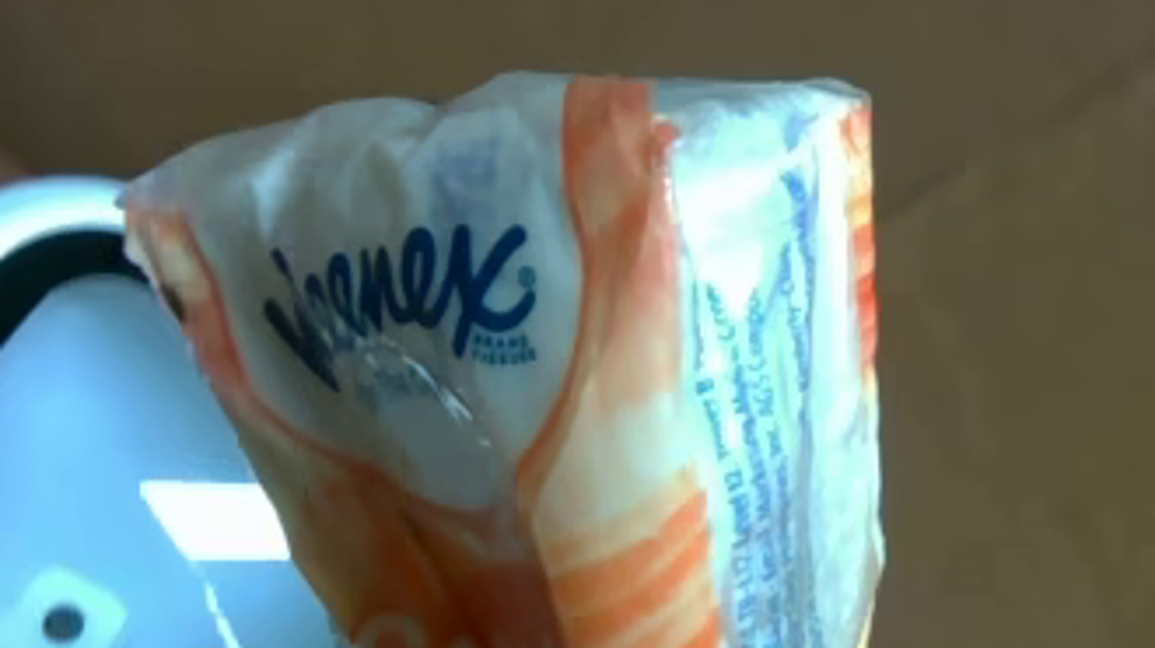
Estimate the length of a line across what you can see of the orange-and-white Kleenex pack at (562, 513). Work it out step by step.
Physical size ≈ 4.6 cm
Opposite edges: (282, 520), (877, 506)
Size in the image = √((877 - 282)² + (520 - 506)²) = 595 px
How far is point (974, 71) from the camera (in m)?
0.185
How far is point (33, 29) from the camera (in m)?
0.232
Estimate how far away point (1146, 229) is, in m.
0.192
